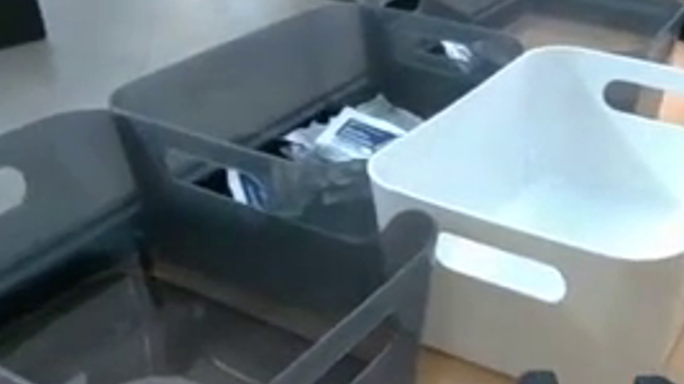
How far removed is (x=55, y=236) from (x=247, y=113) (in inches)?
5.35

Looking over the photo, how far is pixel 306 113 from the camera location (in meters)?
0.546

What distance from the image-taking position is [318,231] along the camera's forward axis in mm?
360

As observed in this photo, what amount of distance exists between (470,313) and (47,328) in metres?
0.195

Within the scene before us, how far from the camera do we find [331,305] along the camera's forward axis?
37.1cm

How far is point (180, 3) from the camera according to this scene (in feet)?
11.227

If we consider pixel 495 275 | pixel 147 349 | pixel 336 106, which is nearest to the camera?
pixel 495 275

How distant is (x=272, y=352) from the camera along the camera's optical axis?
1.263 ft

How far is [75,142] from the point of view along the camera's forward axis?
0.411 meters

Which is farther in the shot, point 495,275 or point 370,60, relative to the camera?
point 370,60

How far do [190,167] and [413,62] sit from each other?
0.680 ft

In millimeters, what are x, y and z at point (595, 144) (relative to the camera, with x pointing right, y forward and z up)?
(151, 484, 29)

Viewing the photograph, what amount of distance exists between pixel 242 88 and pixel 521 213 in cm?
17.5

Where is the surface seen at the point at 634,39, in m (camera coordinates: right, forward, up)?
(0.231, 0.640, 0.123)

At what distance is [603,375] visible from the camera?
1.055 ft

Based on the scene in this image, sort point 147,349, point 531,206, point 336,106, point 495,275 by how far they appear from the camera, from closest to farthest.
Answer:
point 495,275 < point 147,349 < point 531,206 < point 336,106

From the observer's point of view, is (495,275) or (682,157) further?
(682,157)

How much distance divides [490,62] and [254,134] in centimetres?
15.5

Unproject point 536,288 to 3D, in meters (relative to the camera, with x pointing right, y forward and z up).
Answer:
(0.080, 0.334, -0.039)

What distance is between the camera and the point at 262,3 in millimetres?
3360

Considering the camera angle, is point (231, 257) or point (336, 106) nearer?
point (231, 257)

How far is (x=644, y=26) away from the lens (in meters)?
0.642

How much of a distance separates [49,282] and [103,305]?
25 millimetres
